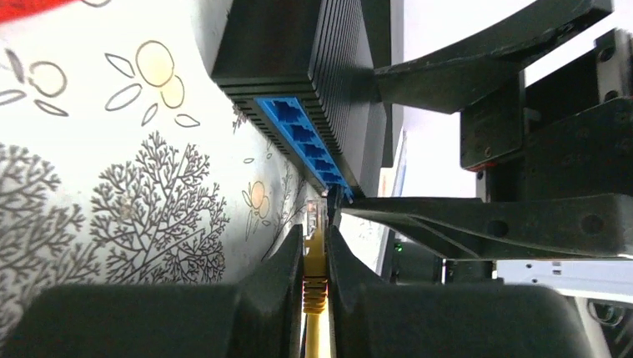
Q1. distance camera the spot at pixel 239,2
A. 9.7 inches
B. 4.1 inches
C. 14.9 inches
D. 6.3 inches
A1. B

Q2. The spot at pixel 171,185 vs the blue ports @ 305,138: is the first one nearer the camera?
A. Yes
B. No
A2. A

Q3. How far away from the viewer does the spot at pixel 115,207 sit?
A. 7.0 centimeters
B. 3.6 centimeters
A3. A

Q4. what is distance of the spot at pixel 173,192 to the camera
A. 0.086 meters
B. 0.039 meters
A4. A

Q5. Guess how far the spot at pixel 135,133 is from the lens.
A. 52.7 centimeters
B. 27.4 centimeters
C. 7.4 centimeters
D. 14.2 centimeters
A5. C

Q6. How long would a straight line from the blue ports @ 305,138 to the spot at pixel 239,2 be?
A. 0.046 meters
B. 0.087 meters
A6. A

